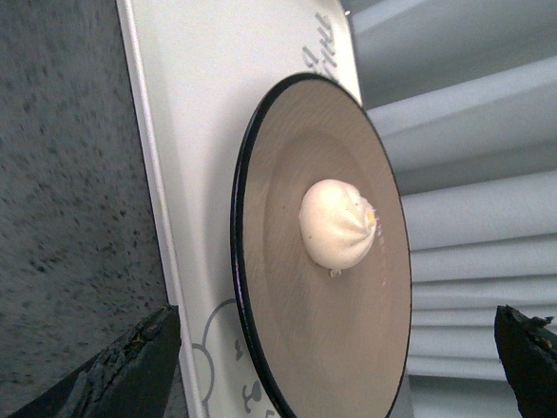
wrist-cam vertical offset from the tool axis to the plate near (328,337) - Down 103 millimetres.
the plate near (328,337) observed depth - 233 millimetres.
